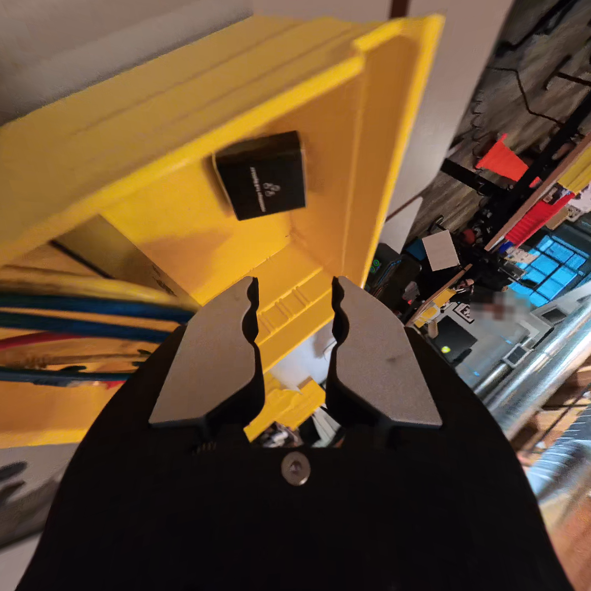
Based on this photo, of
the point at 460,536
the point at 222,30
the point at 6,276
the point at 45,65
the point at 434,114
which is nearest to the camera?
the point at 460,536

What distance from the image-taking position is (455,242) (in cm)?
351.0

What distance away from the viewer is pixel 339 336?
10.0 centimetres

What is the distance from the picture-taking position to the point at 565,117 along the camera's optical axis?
11.056 feet

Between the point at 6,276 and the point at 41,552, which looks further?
the point at 6,276

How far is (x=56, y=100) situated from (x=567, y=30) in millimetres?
3272

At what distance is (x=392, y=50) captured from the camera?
0.303 feet

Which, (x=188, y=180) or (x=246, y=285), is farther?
(x=188, y=180)

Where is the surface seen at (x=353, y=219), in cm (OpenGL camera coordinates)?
(4.3, 5.6, -18.2)

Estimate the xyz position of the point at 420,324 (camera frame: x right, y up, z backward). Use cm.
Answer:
(165.2, -38.5, -328.3)

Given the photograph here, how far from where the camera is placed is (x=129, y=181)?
0.200 feet

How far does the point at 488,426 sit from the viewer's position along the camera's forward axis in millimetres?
61

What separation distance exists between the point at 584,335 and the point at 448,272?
3.998 metres

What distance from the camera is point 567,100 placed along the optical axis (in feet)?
9.753

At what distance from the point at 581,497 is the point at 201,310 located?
12.900ft

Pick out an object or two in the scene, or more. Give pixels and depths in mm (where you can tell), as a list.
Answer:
- ethernet cords (80,323)
- yellow bin (179,105): 82 mm
- switch (260,175): 166 mm

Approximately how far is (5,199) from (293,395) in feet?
1.924

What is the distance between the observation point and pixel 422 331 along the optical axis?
3.479m
